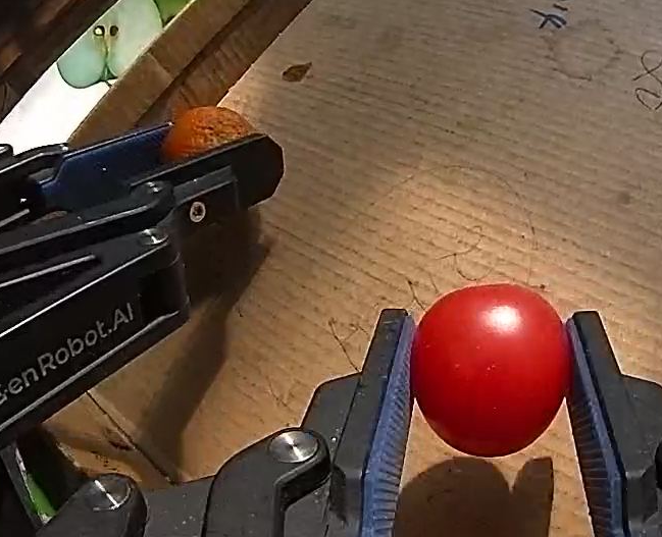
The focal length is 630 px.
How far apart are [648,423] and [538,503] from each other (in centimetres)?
5.9

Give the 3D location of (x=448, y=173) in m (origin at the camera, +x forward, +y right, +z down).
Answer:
(0.180, 0.034, -0.028)

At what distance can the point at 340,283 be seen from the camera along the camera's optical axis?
0.178m

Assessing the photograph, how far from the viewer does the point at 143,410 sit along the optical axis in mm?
187

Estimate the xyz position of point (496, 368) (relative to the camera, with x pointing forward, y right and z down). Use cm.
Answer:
(10.4, 2.7, 1.7)

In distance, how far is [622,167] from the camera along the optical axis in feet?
0.518

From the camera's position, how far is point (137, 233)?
12.5cm

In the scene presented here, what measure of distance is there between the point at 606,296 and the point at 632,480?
0.083 metres

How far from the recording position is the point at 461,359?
0.348 feet

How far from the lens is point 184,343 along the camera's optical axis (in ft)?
0.627

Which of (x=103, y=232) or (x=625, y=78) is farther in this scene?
(x=625, y=78)

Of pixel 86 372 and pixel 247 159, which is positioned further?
pixel 247 159

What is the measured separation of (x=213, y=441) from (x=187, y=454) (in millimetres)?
10

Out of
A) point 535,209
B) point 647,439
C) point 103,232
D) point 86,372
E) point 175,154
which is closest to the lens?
point 647,439

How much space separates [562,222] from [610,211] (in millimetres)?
13

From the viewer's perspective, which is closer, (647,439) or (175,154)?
(647,439)

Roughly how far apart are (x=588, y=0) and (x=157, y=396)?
0.194 meters

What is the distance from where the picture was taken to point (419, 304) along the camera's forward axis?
16.5 cm

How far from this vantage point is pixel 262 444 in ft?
0.282

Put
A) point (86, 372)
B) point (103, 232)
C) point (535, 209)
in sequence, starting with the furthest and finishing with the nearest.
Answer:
1. point (535, 209)
2. point (103, 232)
3. point (86, 372)

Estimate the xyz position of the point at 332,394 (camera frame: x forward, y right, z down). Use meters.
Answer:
(0.098, 0.000, 0.020)

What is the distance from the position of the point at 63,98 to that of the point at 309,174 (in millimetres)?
147

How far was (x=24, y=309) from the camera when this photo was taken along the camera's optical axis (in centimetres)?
9.9
